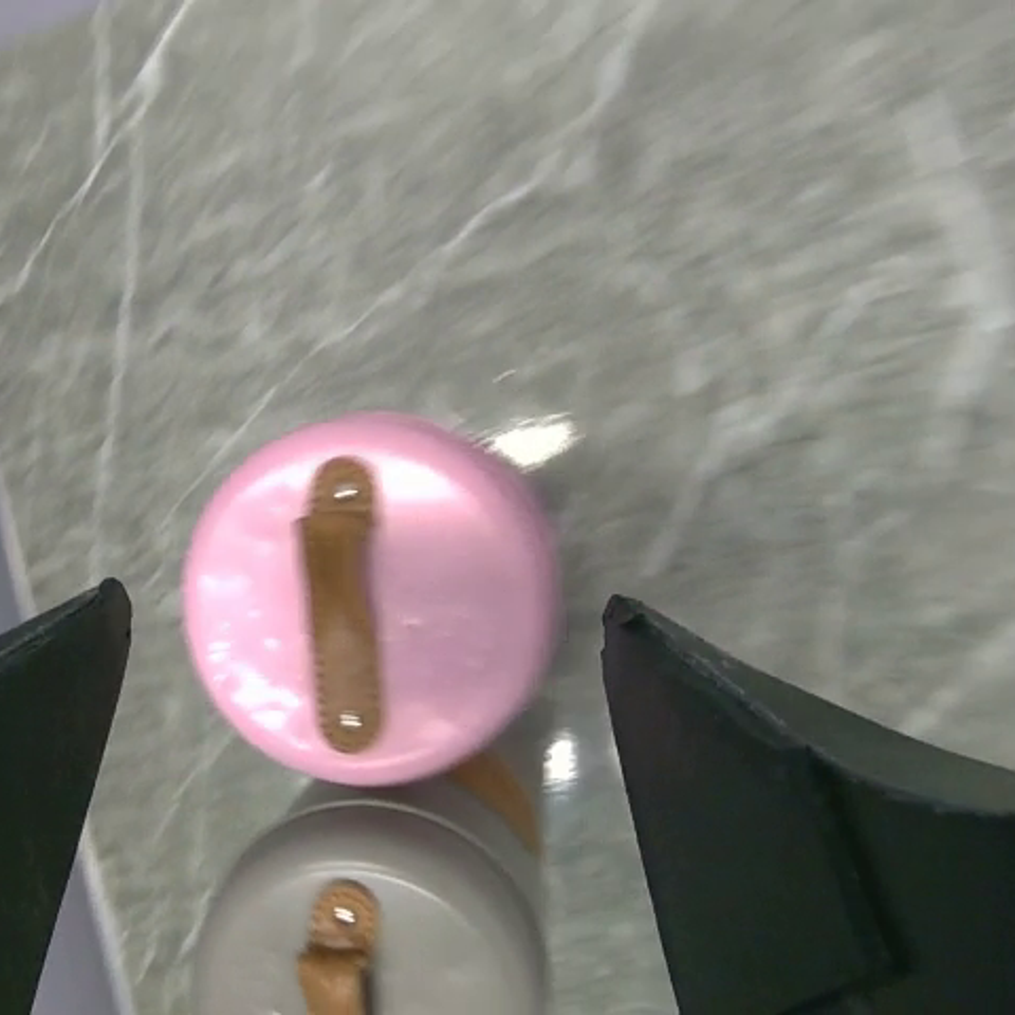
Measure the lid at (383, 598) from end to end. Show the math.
Actual span ≈ 10.7 cm
Opposite edges: (185, 598), (557, 598)
Span in pixels = 557 - 185 = 372 px
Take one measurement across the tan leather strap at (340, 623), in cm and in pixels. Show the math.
Actual span ≈ 8.2 cm
Opposite edges: (335, 460), (344, 751)
Span in pixels = √((344 - 335)² + (751 - 460)²) = 291 px
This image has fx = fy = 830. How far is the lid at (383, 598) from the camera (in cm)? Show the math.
Distance = focal length · actual span / span in pixels = 830 · 10.7 / 372 = 23.9 cm
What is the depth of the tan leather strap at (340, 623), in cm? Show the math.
Distance = focal length · actual span / span in pixels = 830 · 8.2 / 291 = 23.4 cm
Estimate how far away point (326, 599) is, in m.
0.227
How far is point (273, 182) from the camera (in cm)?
40.0
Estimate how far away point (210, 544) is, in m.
0.239
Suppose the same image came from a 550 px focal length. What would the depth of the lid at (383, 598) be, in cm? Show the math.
Distance = focal length · actual span / span in pixels = 550 · 10.7 / 372 = 15.8 cm
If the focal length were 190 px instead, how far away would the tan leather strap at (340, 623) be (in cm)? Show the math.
Distance = focal length · actual span / span in pixels = 190 · 8.2 / 291 = 5.4 cm
